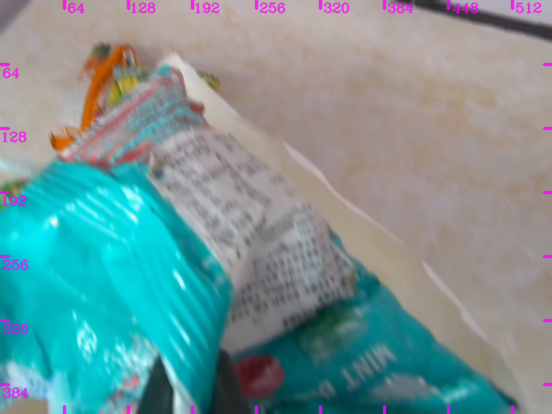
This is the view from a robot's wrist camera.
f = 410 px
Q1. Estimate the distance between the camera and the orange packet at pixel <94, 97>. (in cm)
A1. 45.8

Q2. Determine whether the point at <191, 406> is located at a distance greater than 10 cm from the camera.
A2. nope

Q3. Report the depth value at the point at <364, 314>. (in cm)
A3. 11.0

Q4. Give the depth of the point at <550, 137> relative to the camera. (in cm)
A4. 48.7

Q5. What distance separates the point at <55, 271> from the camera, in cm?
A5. 8.8

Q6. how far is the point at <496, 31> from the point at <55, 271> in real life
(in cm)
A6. 59.2

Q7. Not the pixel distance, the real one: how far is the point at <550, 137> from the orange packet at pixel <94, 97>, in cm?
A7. 50.6

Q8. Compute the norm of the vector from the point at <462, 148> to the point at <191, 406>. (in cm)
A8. 46.8

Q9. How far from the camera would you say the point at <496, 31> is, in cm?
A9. 53.9

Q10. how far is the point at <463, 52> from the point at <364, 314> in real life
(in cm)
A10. 50.7

